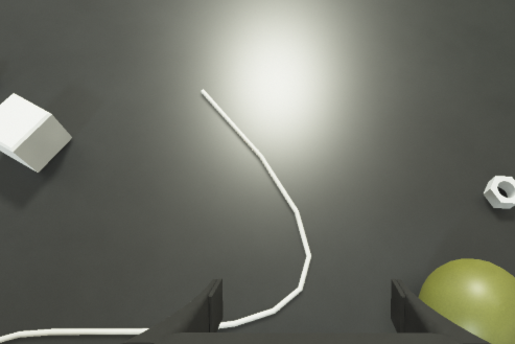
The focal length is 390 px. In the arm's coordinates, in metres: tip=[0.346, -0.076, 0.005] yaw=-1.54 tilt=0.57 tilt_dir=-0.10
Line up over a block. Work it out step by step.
Block: at (24, 132)
Where the gripper would land: (297, 316)
Error right in the picture: about -0.163 m
Error up in the picture: about 0.097 m
Picture right, in the arm's axes = (cos(yaw), sin(yaw)) = (cos(-1.54), sin(-1.54)) = (0.031, -1.000)
Picture up, in the arm's axes = (-sin(yaw), cos(yaw)) = (1.000, 0.031)
Move = error right * picture right + error up * picture up = -0.163 * (0.031, -1.000) + 0.097 * (1.000, 0.031) = (0.092, 0.166) m
Target = tip + move = (0.346, -0.076) + (0.092, 0.166) = (0.438, 0.090) m
Length of the move = sqrt(0.092^2 + 0.166^2) = 0.190 m
Lined up already (within 0.02 m)? 0.190 >= 0.02, so no
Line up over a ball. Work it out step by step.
Ball: at (484, 303)
Where the gripper would land: (297, 316)
Error right in the picture: about 0.083 m
Error up in the picture: about 0.000 m
Picture right, in the arm's axes = (cos(yaw), sin(yaw)) = (cos(-1.54), sin(-1.54)) = (0.031, -1.000)
Picture up, in the arm's axes = (-sin(yaw), cos(yaw)) = (1.000, 0.031)
Move = error right * picture right + error up * picture up = 0.083 * (0.031, -1.000) + 0.000 * (1.000, 0.031) = (0.003, -0.083) m
Target = tip + move = (0.346, -0.076) + (0.003, -0.083) = (0.349, -0.159) m
Length of the move = sqrt(0.003^2 + (-0.083)^2) = 0.083 m
Lined up already (within 0.02 m)? 0.083 >= 0.02, so no
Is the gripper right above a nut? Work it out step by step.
Nut: at (508, 187)
Where the gripper would land: (297, 316)
Error right in the picture: about 0.143 m
Error up in the picture: about 0.083 m
Picture right, in the arm's axes = (cos(yaw), sin(yaw)) = (cos(-1.54), sin(-1.54)) = (0.031, -1.000)
Picture up, in the arm's axes = (-sin(yaw), cos(yaw)) = (1.000, 0.031)
Move = error right * picture right + error up * picture up = 0.143 * (0.031, -1.000) + 0.083 * (1.000, 0.031) = (0.087, -0.140) m
Target = tip + move = (0.346, -0.076) + (0.087, -0.140) = (0.433, -0.216) m
Length of the move = sqrt(0.087^2 + (-0.140)^2) = 0.165 m
Lined up (within 0.02 m)? 0.165 >= 0.02, so no
